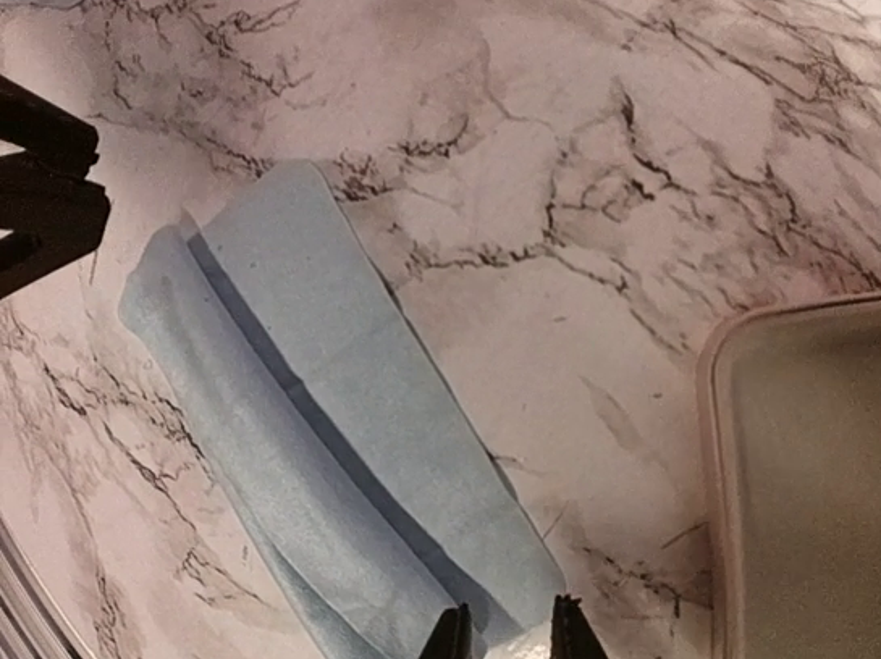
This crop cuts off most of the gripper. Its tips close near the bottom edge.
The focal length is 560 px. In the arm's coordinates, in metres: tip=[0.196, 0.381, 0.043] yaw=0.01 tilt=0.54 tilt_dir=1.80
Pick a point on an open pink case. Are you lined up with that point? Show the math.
Open pink case: at (857, 499)
Where the gripper would land: (527, 576)
Offset right in the picture ≈ 0.082 m
Offset up in the picture ≈ 0.016 m
Picture right, in the arm's axes = (cos(yaw), sin(yaw)) = (cos(0.01), sin(0.01)) = (1.000, 0.010)
Picture up, in the arm's axes = (-sin(yaw), cos(yaw)) = (-0.010, 1.000)
Move = offset right × picture right + offset up × picture up = 0.082 × (1.000, 0.010) + 0.016 × (-0.010, 1.000) = (0.082, 0.017) m
Goal = tip + move = (0.196, 0.381) + (0.082, 0.017) = (0.278, 0.398) m
Length of the move = √(0.082² + 0.017²) = 0.084 m
Lined up (within 0.02 m)? 0.084 ≥ 0.02, so no
